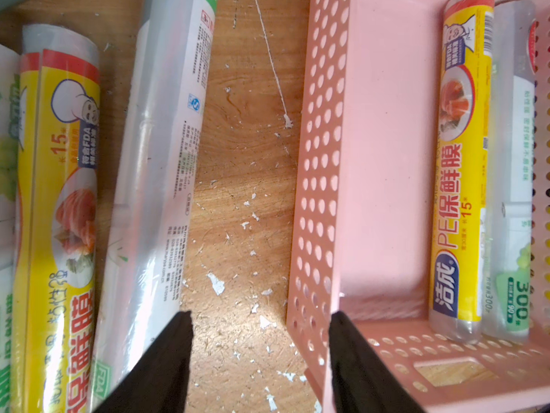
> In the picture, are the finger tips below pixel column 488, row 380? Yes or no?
no
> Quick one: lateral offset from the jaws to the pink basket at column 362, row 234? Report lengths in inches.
4.0 in right
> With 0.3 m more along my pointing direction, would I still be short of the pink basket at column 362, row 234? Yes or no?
no
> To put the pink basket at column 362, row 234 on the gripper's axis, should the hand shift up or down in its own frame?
down
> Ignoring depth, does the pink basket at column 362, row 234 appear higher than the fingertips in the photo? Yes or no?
yes
